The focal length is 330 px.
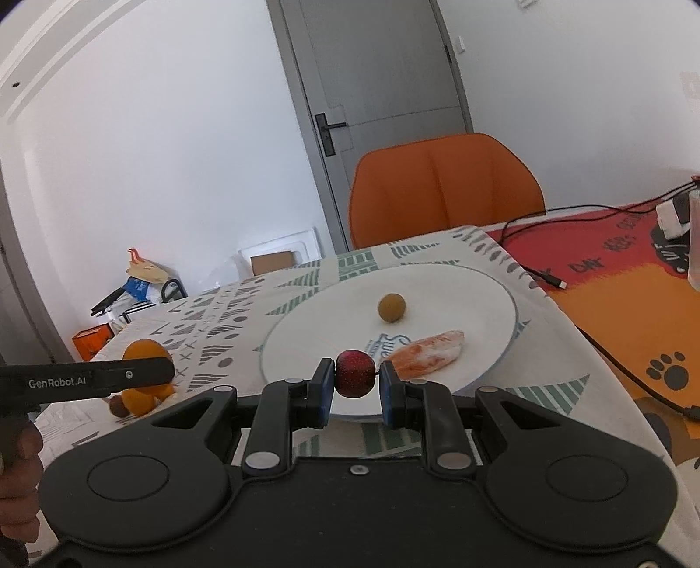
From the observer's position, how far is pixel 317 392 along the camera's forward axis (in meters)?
0.097

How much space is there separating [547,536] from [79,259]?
2.678 meters

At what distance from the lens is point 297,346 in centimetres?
28.3

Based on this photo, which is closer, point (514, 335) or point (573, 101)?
point (514, 335)

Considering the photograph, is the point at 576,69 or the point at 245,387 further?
the point at 576,69

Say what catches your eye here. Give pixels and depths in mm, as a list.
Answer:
- small brown round fruit [391, 308]: 305 mm
- peeled citrus segment [426, 356]: 227 mm
- small dark red fruit [355, 373]: 126 mm
- plate [481, 284]: 274 mm

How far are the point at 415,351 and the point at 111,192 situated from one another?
220.0 centimetres

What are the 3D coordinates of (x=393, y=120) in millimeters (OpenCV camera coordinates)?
(174, -866, 1514)

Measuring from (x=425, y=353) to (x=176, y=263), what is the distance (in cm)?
195.5

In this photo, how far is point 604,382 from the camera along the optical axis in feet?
0.539

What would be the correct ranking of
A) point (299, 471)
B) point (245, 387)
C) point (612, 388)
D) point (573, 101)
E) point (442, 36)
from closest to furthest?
point (299, 471) → point (612, 388) → point (245, 387) → point (573, 101) → point (442, 36)

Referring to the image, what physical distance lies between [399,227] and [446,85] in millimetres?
1212

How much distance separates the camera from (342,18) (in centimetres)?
127.2

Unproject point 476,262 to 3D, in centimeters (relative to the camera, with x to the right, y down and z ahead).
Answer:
(14.4, -3.3, 38.6)

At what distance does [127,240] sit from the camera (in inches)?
67.02

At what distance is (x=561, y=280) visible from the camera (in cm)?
30.3

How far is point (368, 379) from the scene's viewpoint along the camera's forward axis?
0.416 ft

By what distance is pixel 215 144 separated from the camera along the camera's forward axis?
152.9cm
